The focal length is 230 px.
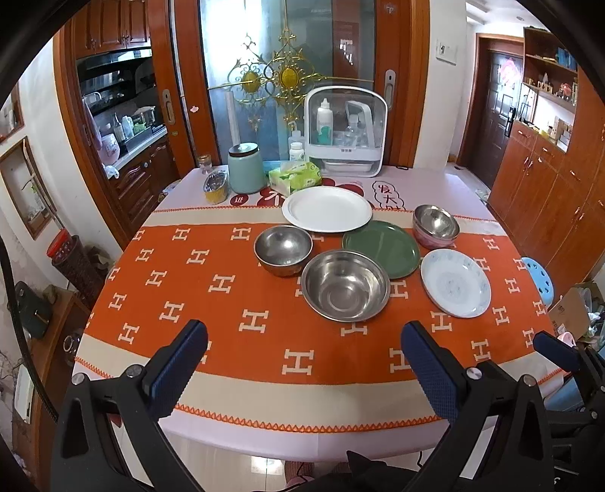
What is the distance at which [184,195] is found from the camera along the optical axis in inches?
27.91

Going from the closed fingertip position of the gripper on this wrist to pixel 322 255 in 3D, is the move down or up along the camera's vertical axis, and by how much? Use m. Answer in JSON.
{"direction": "up", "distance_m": 0.038}

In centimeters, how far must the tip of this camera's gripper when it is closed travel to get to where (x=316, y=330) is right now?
26.6

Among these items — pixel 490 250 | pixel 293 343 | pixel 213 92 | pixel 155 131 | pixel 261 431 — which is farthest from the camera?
pixel 155 131

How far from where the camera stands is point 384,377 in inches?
12.36

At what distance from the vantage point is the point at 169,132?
2.552 ft

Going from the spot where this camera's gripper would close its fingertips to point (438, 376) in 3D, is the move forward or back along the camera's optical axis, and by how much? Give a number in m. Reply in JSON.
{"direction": "back", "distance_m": 0.061}

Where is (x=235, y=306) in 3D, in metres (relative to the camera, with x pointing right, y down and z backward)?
(-0.122, 0.093, -0.415)

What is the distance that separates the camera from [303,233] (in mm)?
468

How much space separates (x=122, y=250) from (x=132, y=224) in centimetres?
21.0

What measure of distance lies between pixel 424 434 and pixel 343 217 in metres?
0.516

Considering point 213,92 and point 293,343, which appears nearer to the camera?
point 293,343

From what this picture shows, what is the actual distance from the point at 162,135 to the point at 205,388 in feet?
6.493

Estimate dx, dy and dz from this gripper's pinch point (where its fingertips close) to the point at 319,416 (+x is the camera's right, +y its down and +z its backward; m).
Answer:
(0.027, 0.195, -0.149)

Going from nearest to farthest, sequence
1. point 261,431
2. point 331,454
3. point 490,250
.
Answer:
1. point 331,454
2. point 261,431
3. point 490,250

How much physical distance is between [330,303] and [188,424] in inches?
12.88

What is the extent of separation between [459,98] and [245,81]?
804 millimetres

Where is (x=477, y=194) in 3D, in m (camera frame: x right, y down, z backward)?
(2.094, -0.737, -2.104)

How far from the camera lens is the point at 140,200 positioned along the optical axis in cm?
137.0

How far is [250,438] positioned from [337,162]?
2.463ft

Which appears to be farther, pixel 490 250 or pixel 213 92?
pixel 213 92

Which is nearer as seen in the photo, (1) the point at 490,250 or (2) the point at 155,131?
(1) the point at 490,250

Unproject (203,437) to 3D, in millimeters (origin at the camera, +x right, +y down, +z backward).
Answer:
(-146, 272, -249)

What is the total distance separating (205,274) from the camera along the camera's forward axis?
0.471 metres

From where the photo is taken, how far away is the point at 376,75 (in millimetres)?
594

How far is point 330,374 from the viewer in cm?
32.5

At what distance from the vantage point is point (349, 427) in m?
0.263
